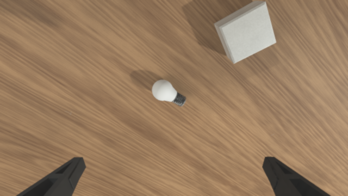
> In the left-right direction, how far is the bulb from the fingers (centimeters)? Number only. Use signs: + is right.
-0.7
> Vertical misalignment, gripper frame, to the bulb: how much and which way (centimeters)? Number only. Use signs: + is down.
-0.5
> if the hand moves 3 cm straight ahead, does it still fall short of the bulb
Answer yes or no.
Yes.
